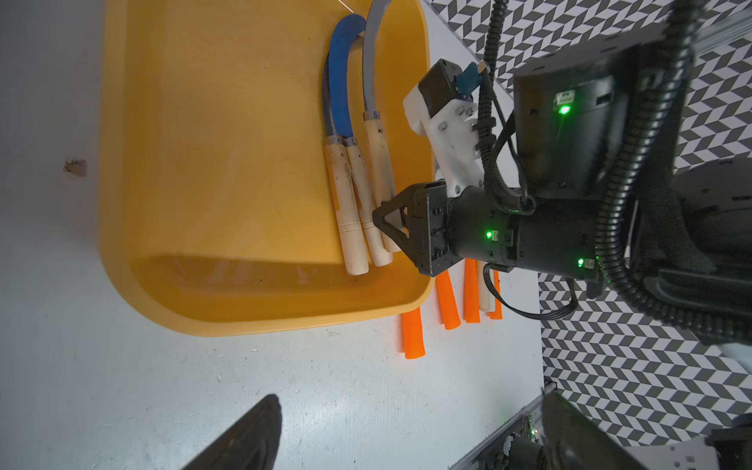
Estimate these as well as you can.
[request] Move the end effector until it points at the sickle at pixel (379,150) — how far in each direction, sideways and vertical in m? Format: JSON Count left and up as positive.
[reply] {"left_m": 0.011, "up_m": 0.046}
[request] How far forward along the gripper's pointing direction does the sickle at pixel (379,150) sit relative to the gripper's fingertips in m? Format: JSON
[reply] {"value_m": 0.232}
